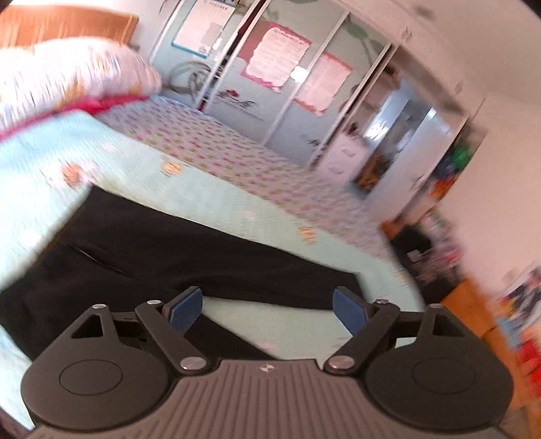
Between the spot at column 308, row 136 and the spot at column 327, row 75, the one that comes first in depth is the spot at column 327, row 75.
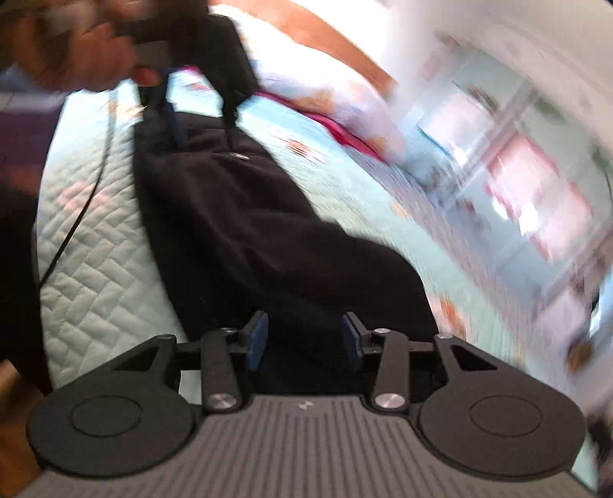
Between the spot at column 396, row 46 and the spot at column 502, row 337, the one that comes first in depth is the spot at column 502, row 337.
